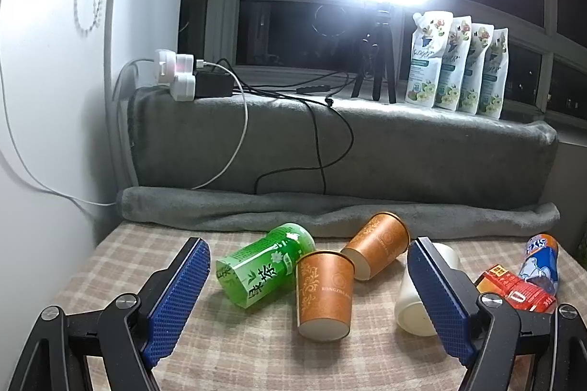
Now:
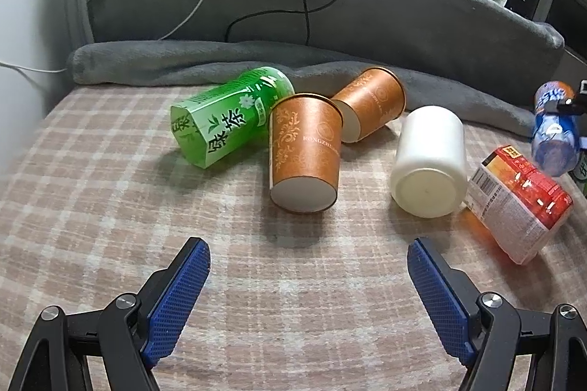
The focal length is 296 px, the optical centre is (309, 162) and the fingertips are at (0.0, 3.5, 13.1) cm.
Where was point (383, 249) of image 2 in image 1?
[389, 364]
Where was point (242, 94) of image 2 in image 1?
[273, 251]
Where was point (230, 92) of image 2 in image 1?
[262, 249]
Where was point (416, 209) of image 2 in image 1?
[418, 331]
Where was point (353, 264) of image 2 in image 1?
[364, 377]
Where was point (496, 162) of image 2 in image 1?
[484, 283]
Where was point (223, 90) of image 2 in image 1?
[257, 247]
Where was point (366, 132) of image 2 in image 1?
[376, 270]
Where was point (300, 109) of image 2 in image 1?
[319, 265]
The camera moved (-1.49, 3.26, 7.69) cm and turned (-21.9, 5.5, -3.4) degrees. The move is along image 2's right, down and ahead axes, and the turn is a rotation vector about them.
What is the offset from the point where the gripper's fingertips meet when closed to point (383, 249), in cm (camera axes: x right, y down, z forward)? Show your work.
Match in image 1: (389, 364)
Lens distortion: too large to triangulate
Depth ≈ 22.9 cm
Right of the camera ≈ 6.1 cm
Down from the camera ≈ 7.1 cm
From the fingertips = (right, down, depth) − fingertips = (6.1, 7.1, 22.9) − (0.0, 3.5, 13.1) = (6.1, 3.6, 9.8) cm
Between the fingers? no
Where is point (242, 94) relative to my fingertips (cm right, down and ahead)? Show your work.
Match in image 1: (273, 251)
Lens distortion: too large to triangulate
Depth ≈ 25.8 cm
Right of the camera ≈ -6.0 cm
Down from the camera ≈ -6.2 cm
From the fingertips = (right, down, depth) − fingertips = (-6.0, -6.2, 25.8) − (0.0, 3.5, 13.1) = (-6.0, -9.7, 12.7) cm
Between the fingers? no
